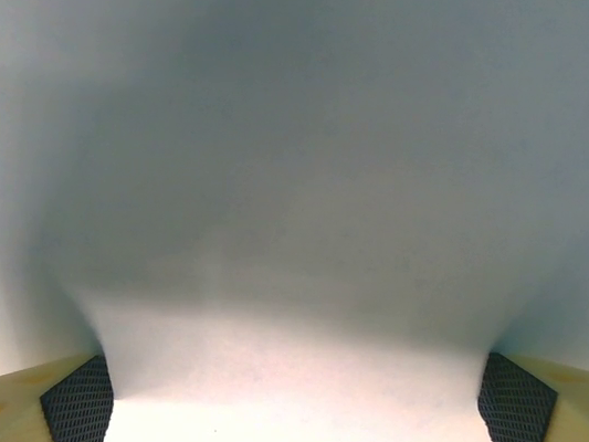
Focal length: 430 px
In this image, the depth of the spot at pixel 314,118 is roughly 7.1 cm.
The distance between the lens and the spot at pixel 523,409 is 7.8 cm.
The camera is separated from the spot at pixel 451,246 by 8.0 cm.
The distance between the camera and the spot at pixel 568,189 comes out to 7.6 cm.
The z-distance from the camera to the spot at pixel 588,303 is 8.5 cm.
